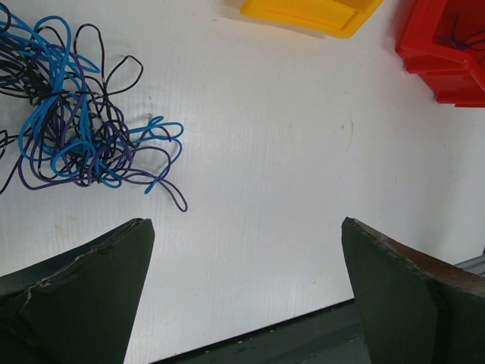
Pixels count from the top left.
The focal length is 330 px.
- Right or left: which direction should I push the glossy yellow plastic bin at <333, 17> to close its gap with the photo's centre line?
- left
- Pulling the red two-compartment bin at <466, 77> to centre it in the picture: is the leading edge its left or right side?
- left
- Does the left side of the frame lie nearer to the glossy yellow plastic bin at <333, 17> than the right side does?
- no
